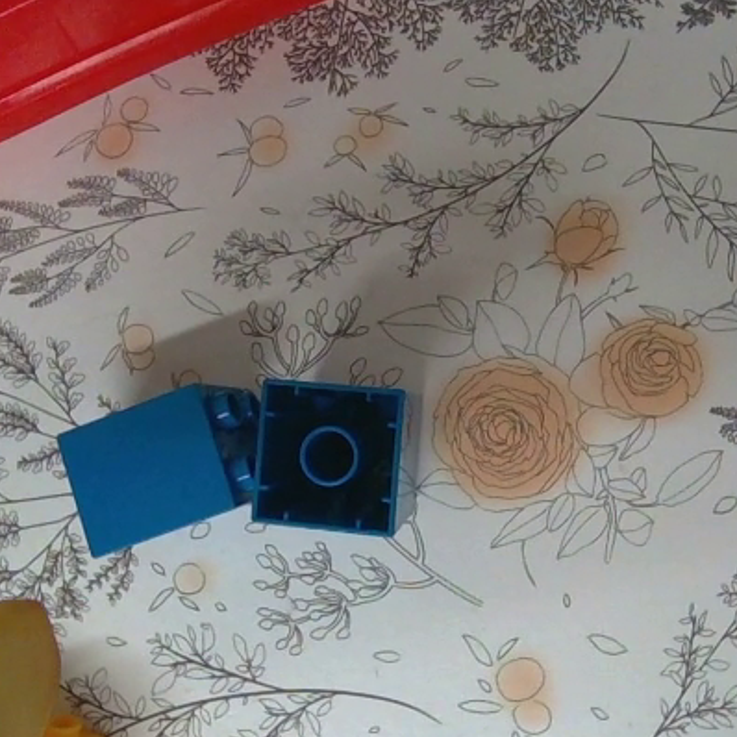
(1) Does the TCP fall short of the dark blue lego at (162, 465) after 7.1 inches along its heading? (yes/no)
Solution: No
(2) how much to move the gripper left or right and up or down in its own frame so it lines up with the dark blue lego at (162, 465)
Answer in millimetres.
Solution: It's 59 millimetres left and 24 millimetres down.
